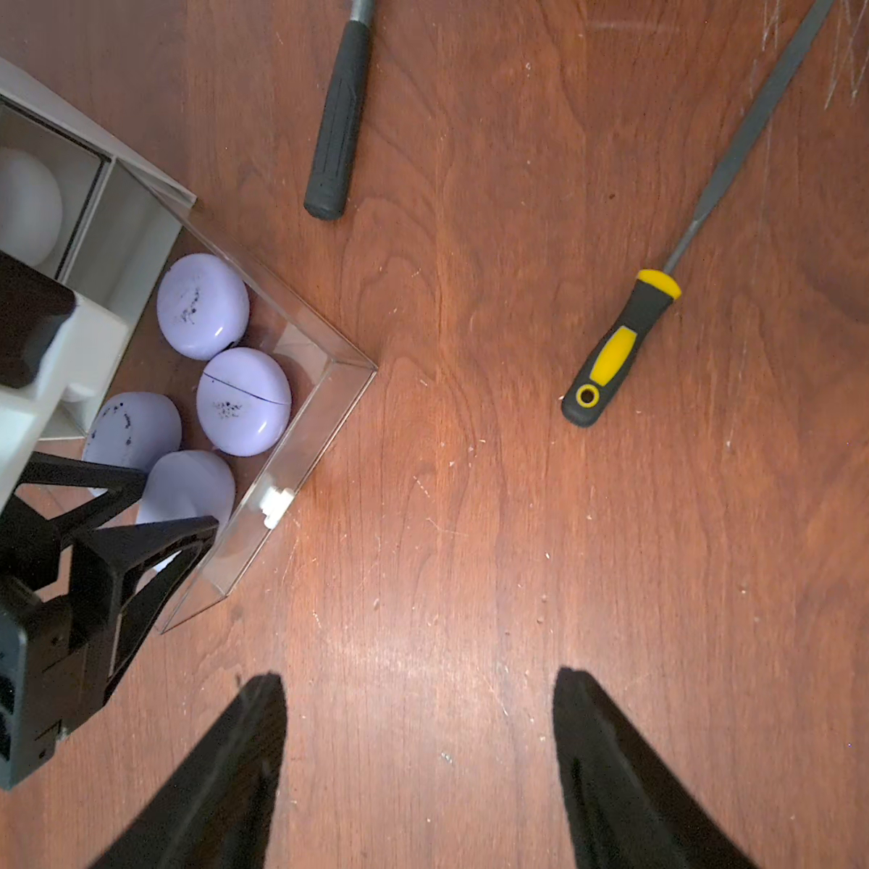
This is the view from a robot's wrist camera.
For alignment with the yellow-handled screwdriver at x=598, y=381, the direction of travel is right.
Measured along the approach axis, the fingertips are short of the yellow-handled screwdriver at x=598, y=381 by 11 cm.
